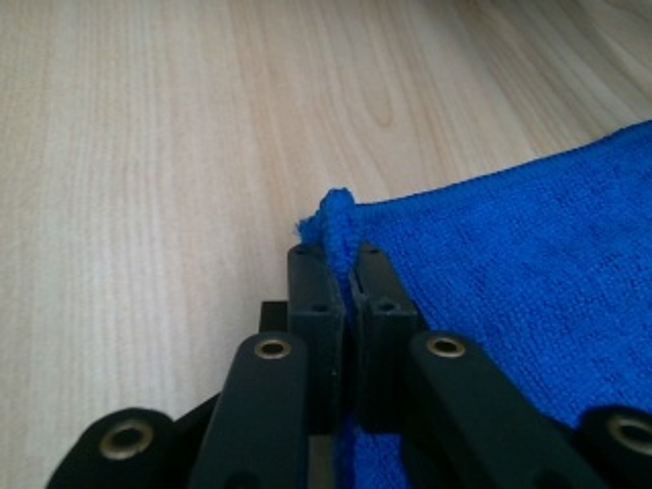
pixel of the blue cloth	(579, 306)
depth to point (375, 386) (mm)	78
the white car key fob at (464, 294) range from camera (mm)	No white car key fob in this image.
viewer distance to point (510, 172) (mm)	138
